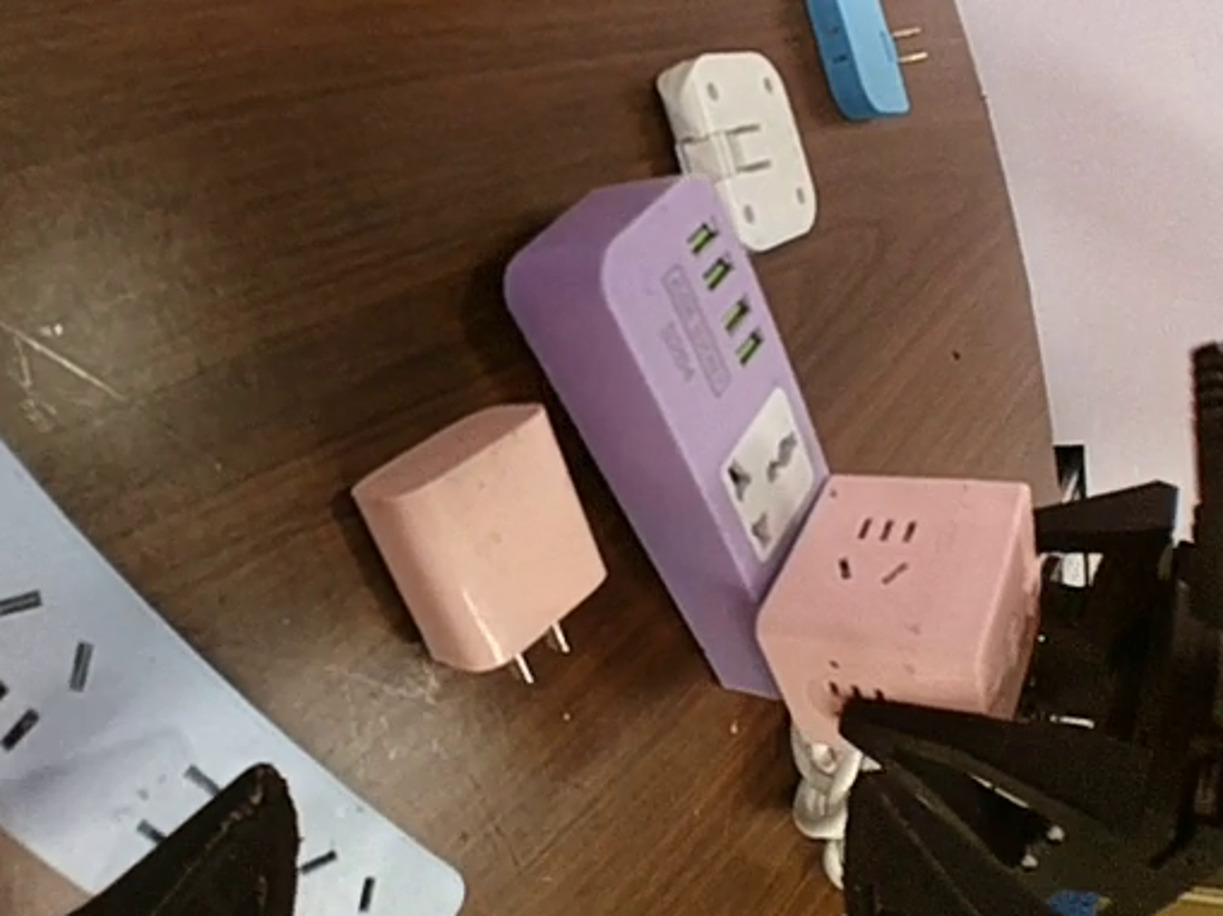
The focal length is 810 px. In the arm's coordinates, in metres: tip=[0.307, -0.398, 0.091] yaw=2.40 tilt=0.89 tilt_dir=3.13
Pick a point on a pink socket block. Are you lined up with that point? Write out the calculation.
Pink socket block: pixel (907, 592)
Spot straight below the gripper: (300, 691)
Offset right in the image ≈ 0.115 m
Offset up in the image ≈ 0.017 m
Image right, in the arm's axes = (cos(yaw), sin(yaw)) = (cos(2.40), sin(2.40)) = (-0.737, 0.675)
Image up, in the arm's axes = (-sin(yaw), cos(yaw)) = (-0.675, -0.737)
Move = offset right × image right + offset up × image up = 0.115 × (-0.737, 0.675) + 0.017 × (-0.675, -0.737) = (-0.096, 0.065) m
New position = tip + move = (0.307, -0.398) + (-0.096, 0.065) = (0.211, -0.333) m
Length of the move = √((-0.096)² + 0.065²) = 0.116 m
Lined up (within 0.02 m)? 0.116 ≥ 0.02, so no
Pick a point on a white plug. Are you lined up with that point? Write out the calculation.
White plug: pixel (724, 99)
Spot straight below the gripper: (300, 691)
Offset right in the image ≈ 0.122 m
Offset up in the image ≈ 0.163 m
Image right, in the arm's axes = (cos(yaw), sin(yaw)) = (cos(2.40), sin(2.40)) = (-0.737, 0.675)
Image up, in the arm's axes = (-sin(yaw), cos(yaw)) = (-0.675, -0.737)
Move = offset right × image right + offset up × image up = 0.122 × (-0.737, 0.675) + 0.163 × (-0.675, -0.737) = (-0.200, -0.038) m
New position = tip + move = (0.307, -0.398) + (-0.200, -0.038) = (0.107, -0.436) m
Length of the move = √((-0.200)² + (-0.038)²) = 0.204 m
Lined up (within 0.02 m)? 0.204 ≥ 0.02, so no
